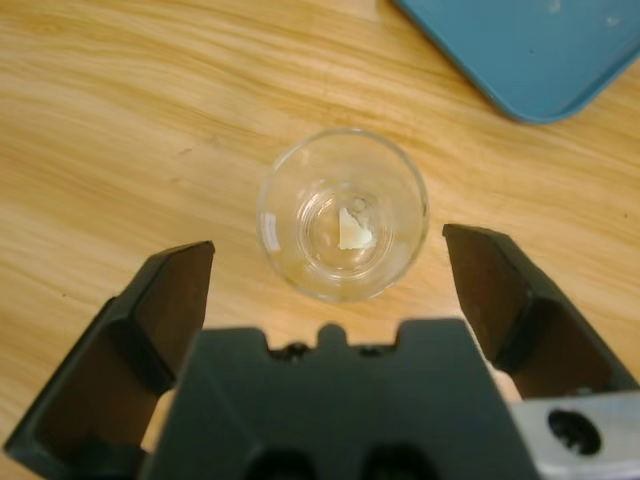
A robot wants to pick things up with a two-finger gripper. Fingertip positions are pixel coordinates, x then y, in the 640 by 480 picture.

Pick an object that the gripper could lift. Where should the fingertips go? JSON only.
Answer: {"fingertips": [[247, 242], [317, 224]]}

